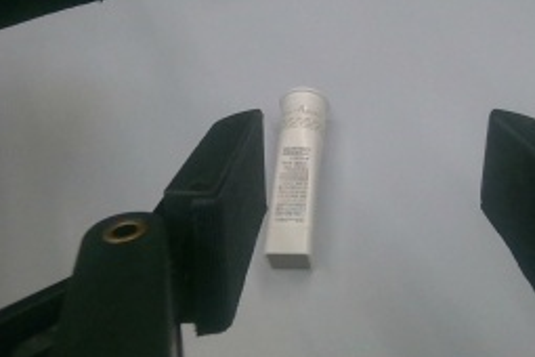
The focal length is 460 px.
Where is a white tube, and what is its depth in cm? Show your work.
Pixel: (298, 177)
Edges: (276, 176), (318, 181)
Apparent span = √((318 − 276)² + (181 − 176)²) = 42 px
Actual span ≈ 1.9 cm
Depth = focal length × actual span / apparent span = 460 × 1.9 / 42 = 20.8 cm
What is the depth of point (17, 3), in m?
0.42
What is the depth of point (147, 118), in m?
0.26
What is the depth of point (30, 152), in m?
0.25
